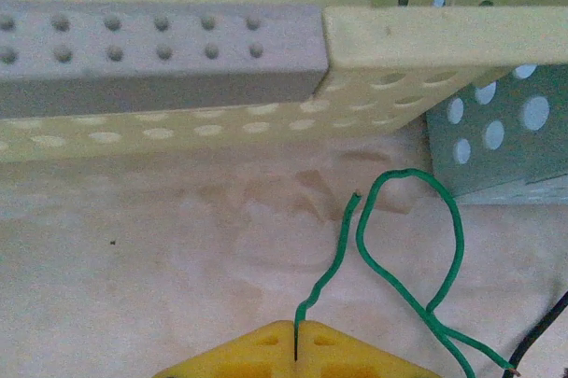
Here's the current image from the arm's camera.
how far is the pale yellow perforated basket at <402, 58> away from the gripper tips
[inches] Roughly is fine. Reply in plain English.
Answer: Straight-line range from the fingertips to the pale yellow perforated basket at <402, 58>: 3 inches.
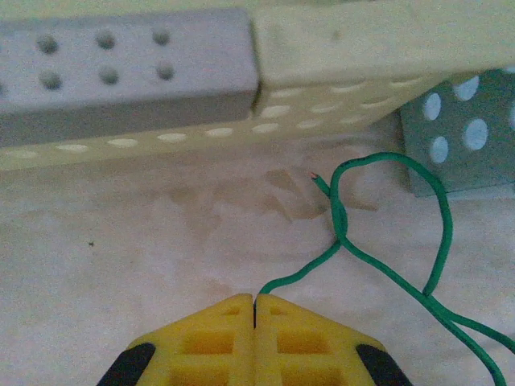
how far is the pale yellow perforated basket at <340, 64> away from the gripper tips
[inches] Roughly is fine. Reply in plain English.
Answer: Straight-line range from the fingertips to the pale yellow perforated basket at <340, 64>: 3 inches.
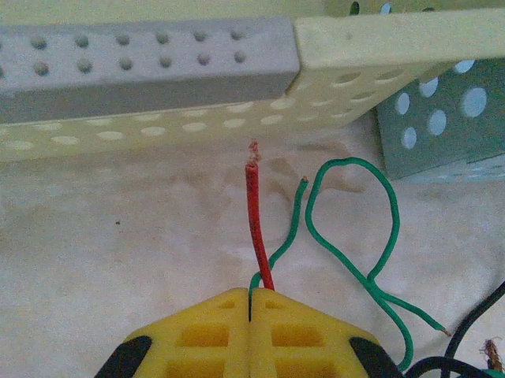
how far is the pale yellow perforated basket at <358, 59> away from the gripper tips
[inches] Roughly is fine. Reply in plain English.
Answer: Straight-line range from the fingertips to the pale yellow perforated basket at <358, 59>: 3 inches.
